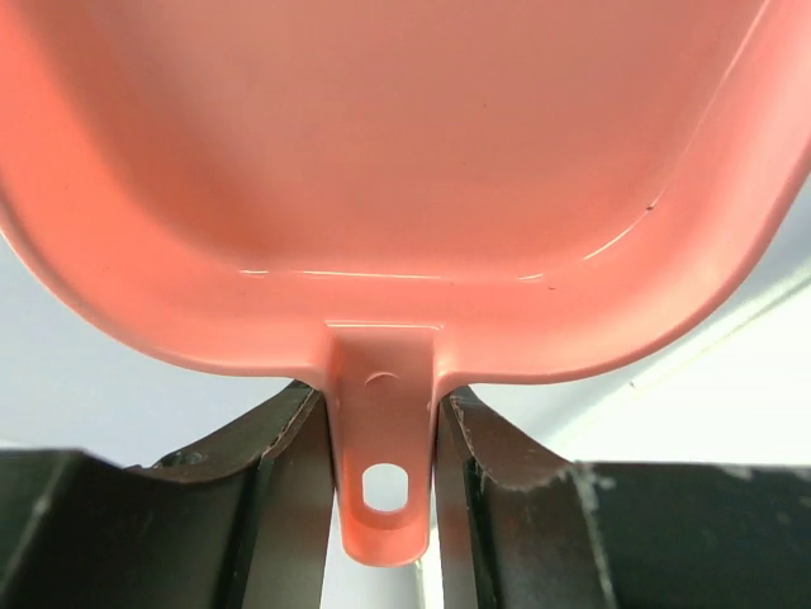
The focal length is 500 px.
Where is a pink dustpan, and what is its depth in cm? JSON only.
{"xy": [387, 203], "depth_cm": 11.4}
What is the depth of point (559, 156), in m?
0.102
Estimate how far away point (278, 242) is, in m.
0.124
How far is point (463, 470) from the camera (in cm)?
6.8
